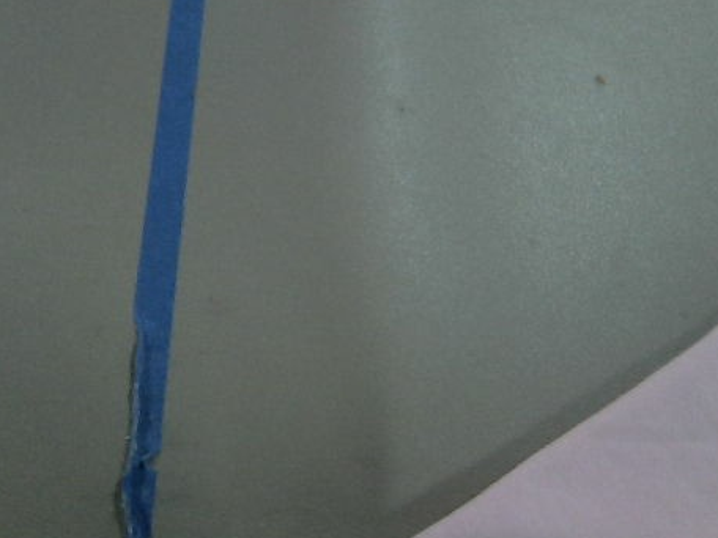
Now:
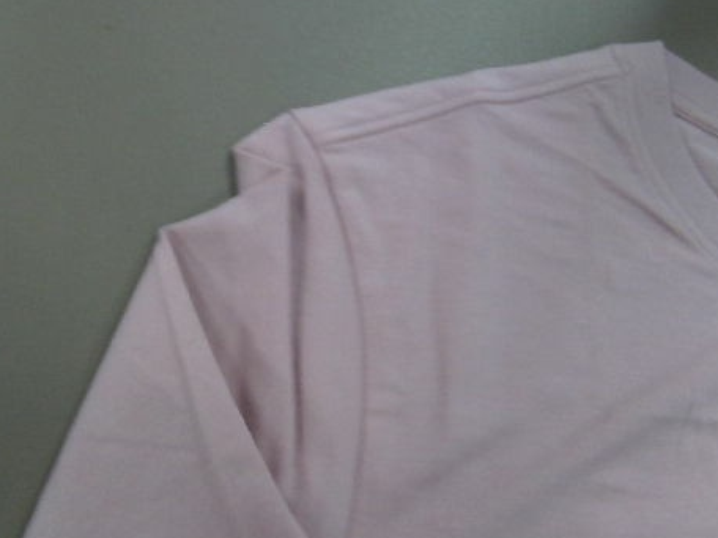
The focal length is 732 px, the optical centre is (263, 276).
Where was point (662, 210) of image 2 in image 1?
out of view
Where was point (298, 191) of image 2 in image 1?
out of view
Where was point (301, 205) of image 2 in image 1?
out of view
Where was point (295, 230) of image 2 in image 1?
out of view
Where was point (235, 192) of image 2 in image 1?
out of view
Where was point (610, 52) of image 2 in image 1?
out of view
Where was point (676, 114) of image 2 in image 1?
out of view
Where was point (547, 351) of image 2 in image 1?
out of view
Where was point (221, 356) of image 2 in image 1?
out of view
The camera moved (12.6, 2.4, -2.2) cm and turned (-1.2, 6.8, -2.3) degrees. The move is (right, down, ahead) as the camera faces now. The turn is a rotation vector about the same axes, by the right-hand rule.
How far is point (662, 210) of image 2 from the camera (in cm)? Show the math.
Same point in image 1: out of view, so can't triangulate
Depth ~ 26.3 cm
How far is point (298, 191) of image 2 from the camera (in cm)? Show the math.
Same point in image 1: out of view, so can't triangulate
Depth ~ 24.1 cm
